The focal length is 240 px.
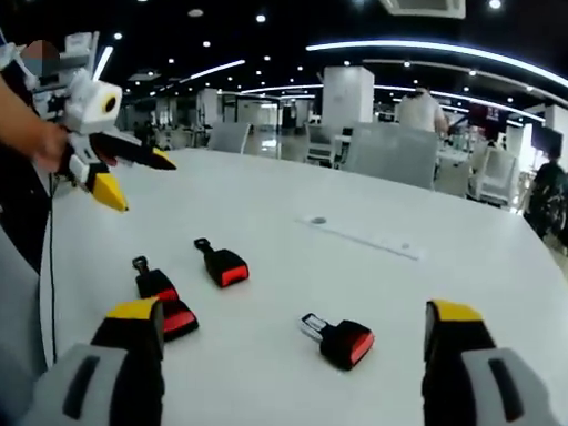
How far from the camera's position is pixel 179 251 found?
403mm

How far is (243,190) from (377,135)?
2.326 feet

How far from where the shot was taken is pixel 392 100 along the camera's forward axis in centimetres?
533.4

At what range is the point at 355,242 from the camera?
46.6 centimetres

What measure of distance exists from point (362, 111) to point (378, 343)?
510.2 centimetres

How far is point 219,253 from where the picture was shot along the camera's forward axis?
0.36m

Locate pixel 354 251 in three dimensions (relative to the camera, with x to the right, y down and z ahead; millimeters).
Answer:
(135, 74, 432)

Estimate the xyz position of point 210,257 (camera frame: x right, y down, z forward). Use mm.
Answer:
(-116, 72, 353)

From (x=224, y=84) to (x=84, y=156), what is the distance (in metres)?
6.80

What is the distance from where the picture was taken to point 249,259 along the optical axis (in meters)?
0.40

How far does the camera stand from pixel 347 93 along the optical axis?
4480mm

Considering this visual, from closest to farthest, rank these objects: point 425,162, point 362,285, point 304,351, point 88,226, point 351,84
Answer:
point 304,351 < point 362,285 < point 88,226 < point 425,162 < point 351,84

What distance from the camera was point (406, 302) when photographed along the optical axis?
11.60 inches

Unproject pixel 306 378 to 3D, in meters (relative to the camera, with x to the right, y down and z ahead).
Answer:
(0.023, 0.170, 0.195)

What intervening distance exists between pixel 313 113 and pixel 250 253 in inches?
225.02

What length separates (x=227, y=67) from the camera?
5.14 metres

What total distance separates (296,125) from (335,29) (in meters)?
2.83

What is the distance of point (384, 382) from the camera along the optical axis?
0.18 m

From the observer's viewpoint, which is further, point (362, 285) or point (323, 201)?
point (323, 201)

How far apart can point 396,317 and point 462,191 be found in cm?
253.8

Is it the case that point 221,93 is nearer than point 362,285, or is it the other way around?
point 362,285

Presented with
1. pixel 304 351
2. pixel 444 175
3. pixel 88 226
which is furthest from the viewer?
pixel 444 175

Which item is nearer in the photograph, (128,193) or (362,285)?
(362,285)
